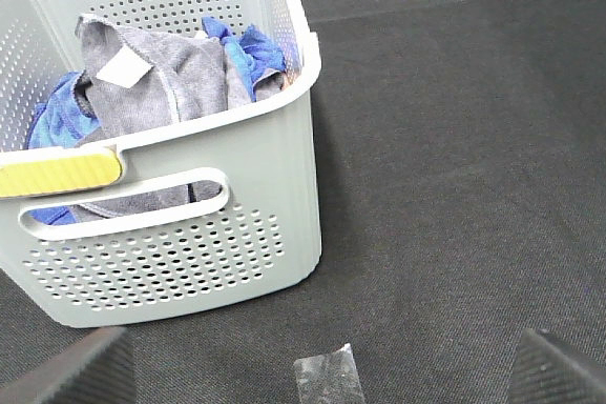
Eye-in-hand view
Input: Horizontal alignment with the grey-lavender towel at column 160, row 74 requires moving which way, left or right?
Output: left
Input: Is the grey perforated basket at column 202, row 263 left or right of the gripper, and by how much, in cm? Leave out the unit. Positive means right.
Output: -8.4
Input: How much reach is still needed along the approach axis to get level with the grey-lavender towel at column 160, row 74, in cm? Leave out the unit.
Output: 33.5
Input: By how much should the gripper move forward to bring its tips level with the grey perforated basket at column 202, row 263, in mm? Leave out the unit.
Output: 233
